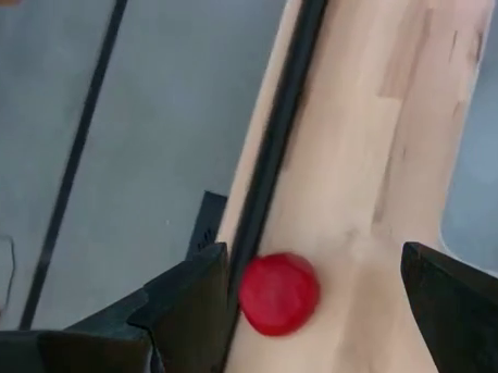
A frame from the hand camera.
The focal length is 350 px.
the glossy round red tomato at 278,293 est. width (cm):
6.3
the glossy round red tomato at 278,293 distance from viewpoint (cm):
25.9
